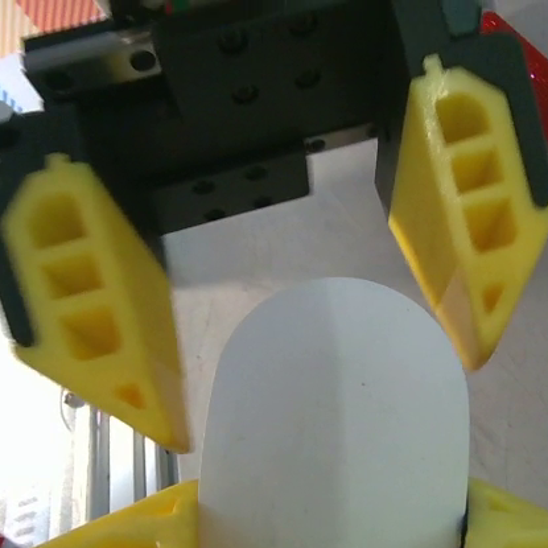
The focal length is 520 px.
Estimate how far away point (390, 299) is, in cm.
7.7
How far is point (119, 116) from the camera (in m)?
0.124
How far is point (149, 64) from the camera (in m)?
0.118
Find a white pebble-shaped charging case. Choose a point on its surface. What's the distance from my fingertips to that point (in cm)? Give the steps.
Where the fingertips would meet: at (326, 514), depth ~ 9.3 cm
White pebble-shaped charging case: at (332, 449), depth ~ 7.4 cm
Forward = object depth - fingertip depth = 7.4 - 9.3 = -1.9 cm
Right of the fingertips ~ 0.0 cm
Down from the fingertips ~ -1.6 cm
Straight-line distance = sqrt(forward**2 + right**2 + down**2) = sqrt((-1.9)**2 + 0.0**2 + (-1.6)**2) = 2.5 cm
